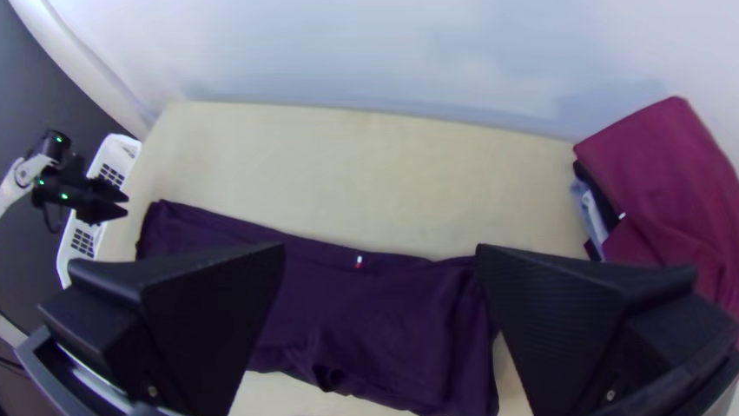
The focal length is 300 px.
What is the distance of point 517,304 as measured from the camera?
7.7 cm

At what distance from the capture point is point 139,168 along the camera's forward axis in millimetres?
571

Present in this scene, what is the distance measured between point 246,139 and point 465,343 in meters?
0.453

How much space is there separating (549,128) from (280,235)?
0.426 meters

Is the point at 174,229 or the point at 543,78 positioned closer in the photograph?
the point at 543,78

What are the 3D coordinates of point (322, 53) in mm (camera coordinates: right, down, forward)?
(-76, -237, 415)

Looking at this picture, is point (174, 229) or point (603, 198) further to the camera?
point (174, 229)

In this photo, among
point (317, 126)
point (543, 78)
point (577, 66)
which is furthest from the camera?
point (317, 126)

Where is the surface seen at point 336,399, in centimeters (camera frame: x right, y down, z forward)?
(-4.0, 21.9, 28.8)

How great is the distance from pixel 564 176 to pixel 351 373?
32.6cm

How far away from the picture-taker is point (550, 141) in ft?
1.080

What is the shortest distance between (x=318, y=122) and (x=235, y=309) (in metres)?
0.407

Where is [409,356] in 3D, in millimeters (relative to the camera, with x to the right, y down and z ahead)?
(34, 137, 247)

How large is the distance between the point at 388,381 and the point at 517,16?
40.6 cm

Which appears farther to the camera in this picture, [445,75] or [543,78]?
[445,75]

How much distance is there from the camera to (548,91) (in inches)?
13.14

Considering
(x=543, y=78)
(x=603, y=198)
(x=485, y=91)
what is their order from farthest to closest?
(x=485, y=91)
(x=543, y=78)
(x=603, y=198)

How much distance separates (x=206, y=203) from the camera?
0.450 metres

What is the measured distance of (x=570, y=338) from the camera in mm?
53

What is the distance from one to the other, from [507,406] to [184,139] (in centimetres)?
71.5

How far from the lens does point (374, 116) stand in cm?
42.0

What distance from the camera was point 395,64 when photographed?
39.4 centimetres

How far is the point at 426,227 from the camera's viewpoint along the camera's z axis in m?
0.337
